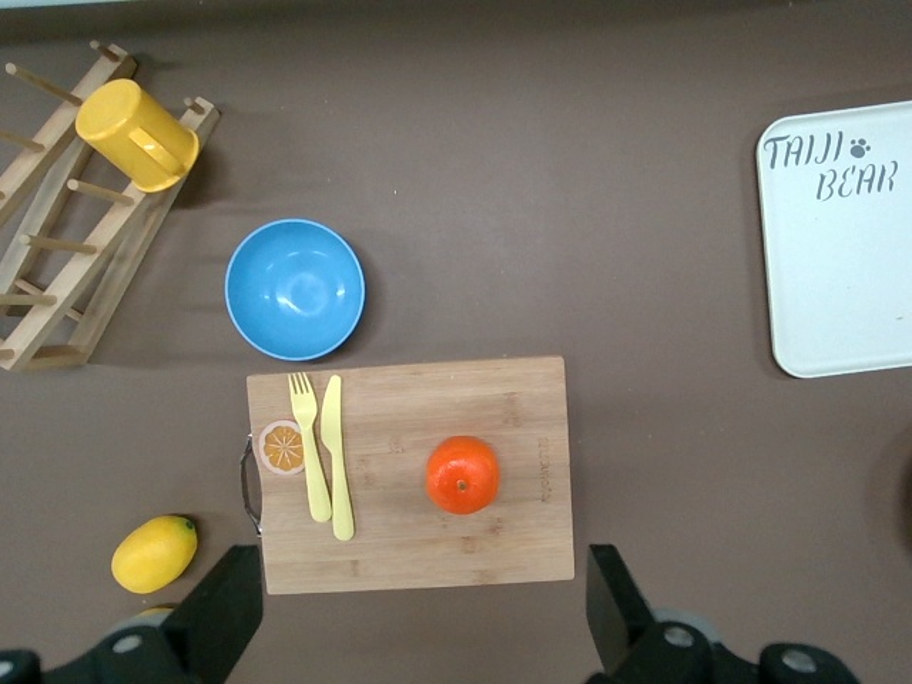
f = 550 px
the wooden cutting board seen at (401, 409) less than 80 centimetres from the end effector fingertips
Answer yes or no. yes
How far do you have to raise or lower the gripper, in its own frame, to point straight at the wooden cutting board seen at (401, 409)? down by 3.7 centimetres
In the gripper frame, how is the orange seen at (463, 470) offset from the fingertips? right by 1.3 centimetres, then down by 8.3 centimetres, then forward by 34.7 centimetres
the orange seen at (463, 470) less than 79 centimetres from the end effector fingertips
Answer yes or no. yes
